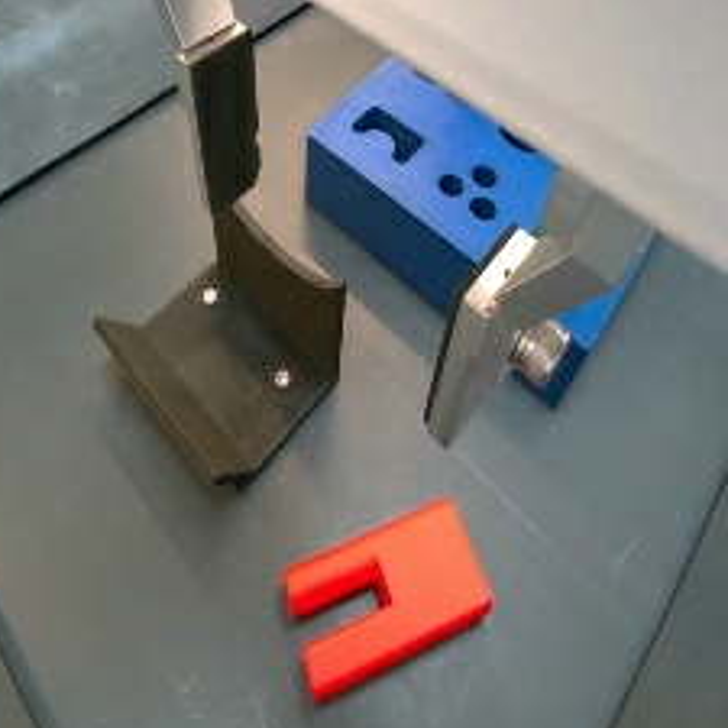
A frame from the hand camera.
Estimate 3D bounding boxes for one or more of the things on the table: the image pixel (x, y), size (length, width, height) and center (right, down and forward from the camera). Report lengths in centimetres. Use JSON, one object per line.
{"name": "red U-shaped block", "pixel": [431, 587], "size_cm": [10.0, 5.1, 2.0], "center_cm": [1.2, 9.8, 27.2]}
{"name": "black plastic holder", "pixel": [250, 347], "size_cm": [11.8, 10.5, 6.0], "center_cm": [-9.2, -0.7, 31.1]}

